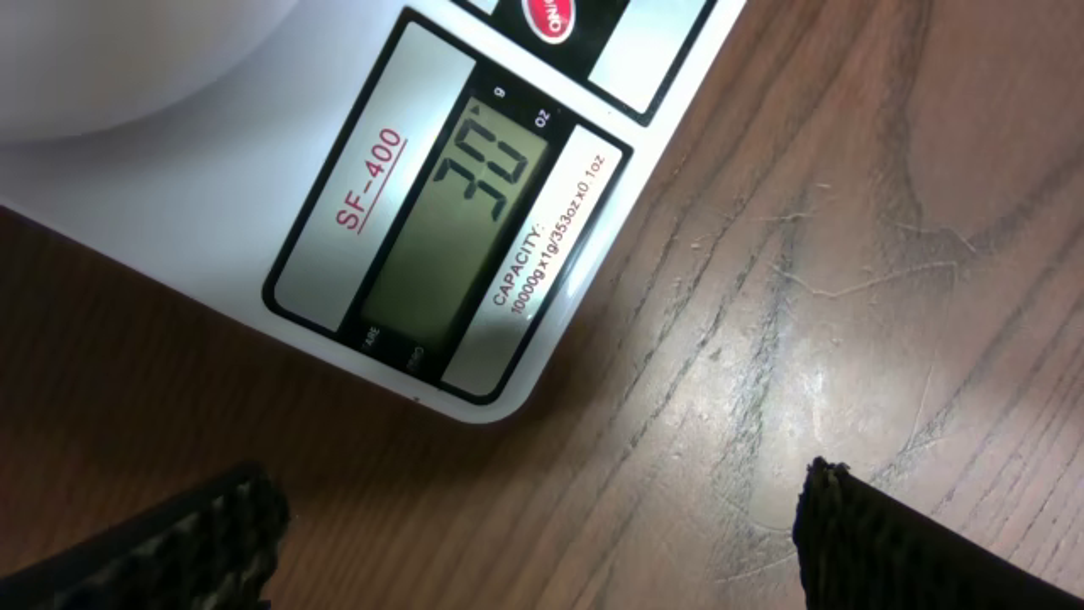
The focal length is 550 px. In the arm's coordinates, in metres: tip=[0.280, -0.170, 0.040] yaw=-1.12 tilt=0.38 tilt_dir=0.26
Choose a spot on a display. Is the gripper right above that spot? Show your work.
Display: at (468, 202)
Where the gripper would land: (527, 416)
Offset right in the picture ≈ -0.015 m
Offset up in the picture ≈ 0.054 m
Picture right, in the arm's axes = (cos(yaw), sin(yaw)) = (cos(-1.12), sin(-1.12)) = (0.436, -0.900)
Picture up, in the arm's axes = (-sin(yaw), cos(yaw)) = (0.900, 0.436)
Move = offset right * picture right + offset up * picture up = -0.015 * (0.436, -0.900) + 0.054 * (0.900, 0.436) = (0.042, 0.037) m
Target = tip + move = (0.280, -0.170) + (0.042, 0.037) = (0.322, -0.133) m
Length of the move = sqrt(0.042^2 + 0.037^2) = 0.056 m
Lined up (within 0.02 m)? 0.056 >= 0.02, so no
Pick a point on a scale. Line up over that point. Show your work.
Scale: at (378, 197)
Where the gripper would land: (527, 416)
Offset right in the picture ≈ -0.033 m
Offset up in the picture ≈ 0.055 m
Picture right, in the arm's axes = (cos(yaw), sin(yaw)) = (cos(-1.12), sin(-1.12)) = (0.436, -0.900)
Picture up, in the arm's axes = (-sin(yaw), cos(yaw)) = (0.900, 0.436)
Move = offset right * picture right + offset up * picture up = -0.033 * (0.436, -0.900) + 0.055 * (0.900, 0.436) = (0.035, 0.054) m
Target = tip + move = (0.280, -0.170) + (0.035, 0.054) = (0.315, -0.116) m
Length of the move = sqrt(0.035^2 + 0.054^2) = 0.064 m
Lined up before moving (within 0.02 m)? 0.064 >= 0.02, so no
